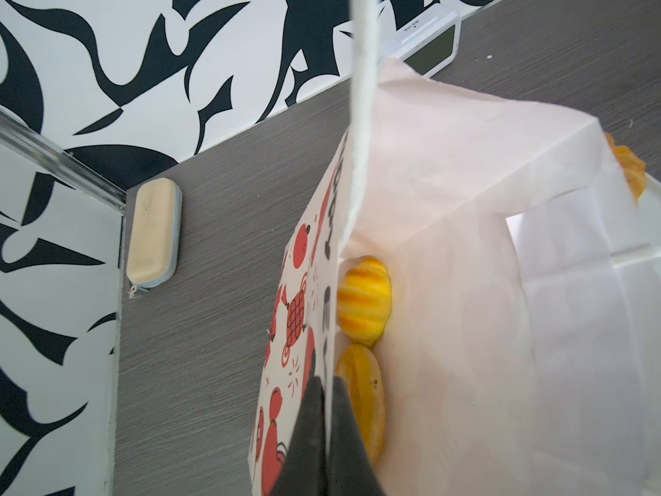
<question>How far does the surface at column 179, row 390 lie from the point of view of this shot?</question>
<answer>It's about 0.377 m away.</answer>
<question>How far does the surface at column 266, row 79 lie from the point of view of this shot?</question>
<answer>It's about 0.505 m away.</answer>
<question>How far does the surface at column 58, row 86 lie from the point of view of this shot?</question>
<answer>It's about 0.412 m away.</answer>
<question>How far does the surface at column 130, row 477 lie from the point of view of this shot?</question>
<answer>It's about 0.353 m away.</answer>
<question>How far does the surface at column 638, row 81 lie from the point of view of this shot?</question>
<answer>It's about 0.371 m away.</answer>
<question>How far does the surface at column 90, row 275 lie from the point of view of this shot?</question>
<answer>It's about 0.493 m away.</answer>
